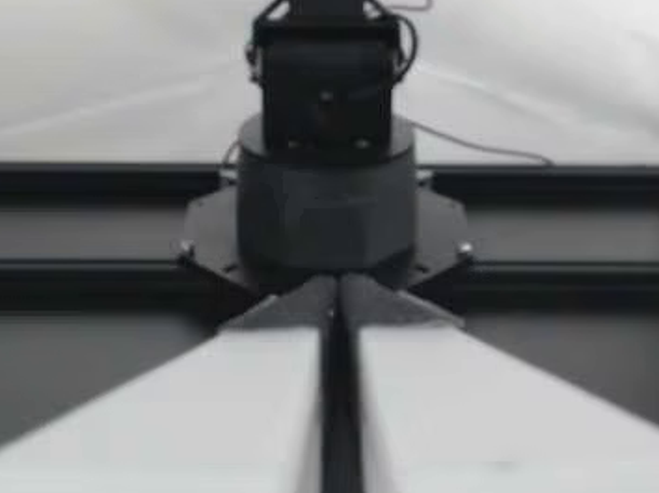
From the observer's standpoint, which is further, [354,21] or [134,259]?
[134,259]

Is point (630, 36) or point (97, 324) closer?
point (97, 324)

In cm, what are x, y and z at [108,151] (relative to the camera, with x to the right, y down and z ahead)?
(-19.0, -8.2, 103.0)

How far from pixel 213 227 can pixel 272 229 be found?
0.291 ft

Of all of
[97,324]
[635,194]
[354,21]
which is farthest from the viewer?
[635,194]

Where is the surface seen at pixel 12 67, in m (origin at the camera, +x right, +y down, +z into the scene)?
(-0.262, -0.148, 0.986)

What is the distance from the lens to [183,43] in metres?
0.999

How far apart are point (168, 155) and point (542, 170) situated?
0.325m

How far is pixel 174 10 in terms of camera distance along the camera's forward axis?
985mm

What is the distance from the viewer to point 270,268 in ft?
2.519

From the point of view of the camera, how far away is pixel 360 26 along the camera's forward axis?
0.656m

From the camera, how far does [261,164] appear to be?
733 mm

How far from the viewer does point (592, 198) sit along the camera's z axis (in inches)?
36.63

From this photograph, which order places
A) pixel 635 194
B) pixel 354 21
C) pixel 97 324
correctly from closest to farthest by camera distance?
pixel 354 21 < pixel 97 324 < pixel 635 194

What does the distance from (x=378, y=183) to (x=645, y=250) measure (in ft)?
0.761

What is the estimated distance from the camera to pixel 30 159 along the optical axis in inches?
40.18

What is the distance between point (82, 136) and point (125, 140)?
0.036 metres

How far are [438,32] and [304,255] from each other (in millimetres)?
322

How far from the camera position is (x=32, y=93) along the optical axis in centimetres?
99.9

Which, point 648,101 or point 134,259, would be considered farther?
point 648,101

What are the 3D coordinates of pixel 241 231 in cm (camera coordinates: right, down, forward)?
(-5.8, -1.0, 78.5)

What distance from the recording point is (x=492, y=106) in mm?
1005

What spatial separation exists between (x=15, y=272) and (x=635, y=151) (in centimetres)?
50.8
